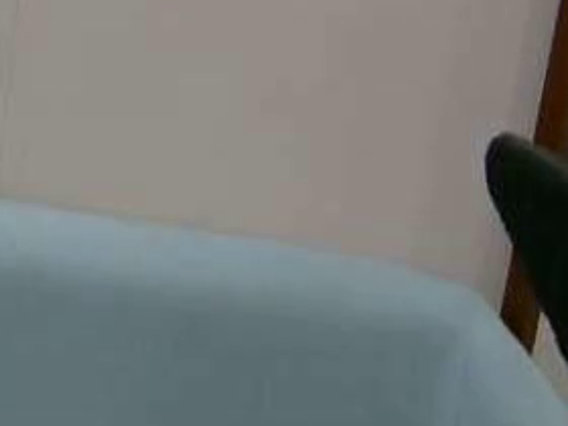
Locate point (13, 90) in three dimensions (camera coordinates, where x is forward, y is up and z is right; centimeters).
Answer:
(69.7, 10.3, -30.4)

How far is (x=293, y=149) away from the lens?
0.83 metres

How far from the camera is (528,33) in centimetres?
91.5

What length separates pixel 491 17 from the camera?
0.90m

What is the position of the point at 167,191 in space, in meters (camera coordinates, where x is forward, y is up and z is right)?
(0.787, 0.019, -0.143)

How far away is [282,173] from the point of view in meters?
0.84

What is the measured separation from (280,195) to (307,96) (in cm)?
9.9

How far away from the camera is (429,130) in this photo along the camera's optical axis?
0.90m

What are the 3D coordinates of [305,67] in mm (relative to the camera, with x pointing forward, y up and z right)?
(817, 134, 24)

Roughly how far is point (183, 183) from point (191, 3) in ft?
0.54

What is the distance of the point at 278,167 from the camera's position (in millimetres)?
833

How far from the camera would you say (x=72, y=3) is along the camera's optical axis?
69.8 cm

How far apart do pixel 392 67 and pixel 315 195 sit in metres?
0.16

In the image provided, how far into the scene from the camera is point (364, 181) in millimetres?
880

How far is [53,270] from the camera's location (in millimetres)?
640

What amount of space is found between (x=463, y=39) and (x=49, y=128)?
1.747ft
